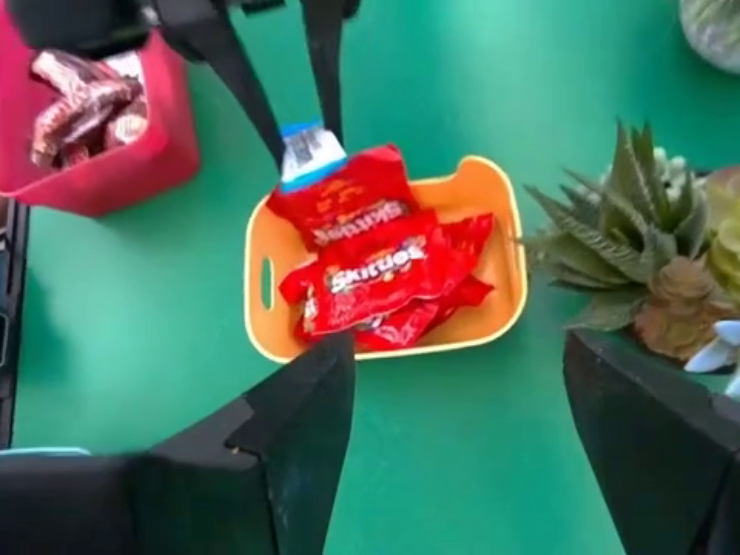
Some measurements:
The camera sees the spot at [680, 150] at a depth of 0.296 m.
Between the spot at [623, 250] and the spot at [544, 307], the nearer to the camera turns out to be the spot at [623, 250].
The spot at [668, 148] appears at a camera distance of 0.298 m.
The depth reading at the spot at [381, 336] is 0.270 m.
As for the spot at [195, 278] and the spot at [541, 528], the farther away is the spot at [195, 278].
